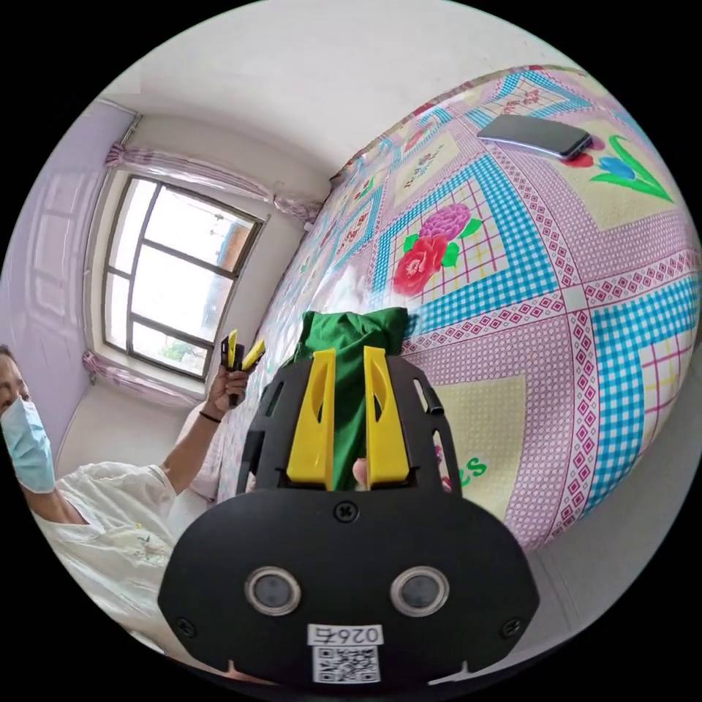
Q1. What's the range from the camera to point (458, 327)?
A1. 225 mm

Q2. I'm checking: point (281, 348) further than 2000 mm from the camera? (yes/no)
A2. no

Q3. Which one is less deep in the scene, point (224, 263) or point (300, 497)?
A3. point (300, 497)

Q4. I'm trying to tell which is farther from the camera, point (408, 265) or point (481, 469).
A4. point (408, 265)

